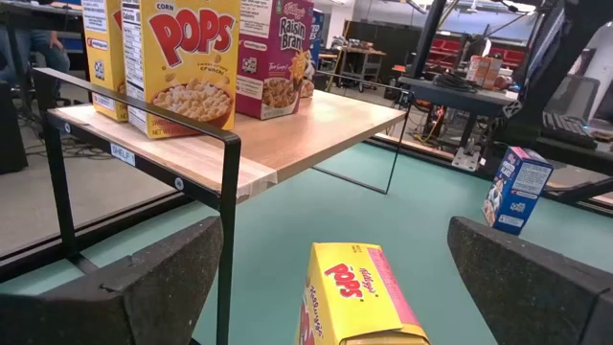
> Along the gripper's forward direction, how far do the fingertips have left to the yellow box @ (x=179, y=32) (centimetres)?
13.1
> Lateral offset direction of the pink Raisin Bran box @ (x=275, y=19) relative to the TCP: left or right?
left
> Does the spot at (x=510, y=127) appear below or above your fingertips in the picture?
above
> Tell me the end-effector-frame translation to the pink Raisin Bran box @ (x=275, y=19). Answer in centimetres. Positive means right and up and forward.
(-4.2, 9.4, 22.1)
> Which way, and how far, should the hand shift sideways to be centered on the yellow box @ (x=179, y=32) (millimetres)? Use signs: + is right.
-98
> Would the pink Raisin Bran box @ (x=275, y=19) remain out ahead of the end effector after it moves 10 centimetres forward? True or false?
true
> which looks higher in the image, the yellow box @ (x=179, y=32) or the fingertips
the yellow box @ (x=179, y=32)
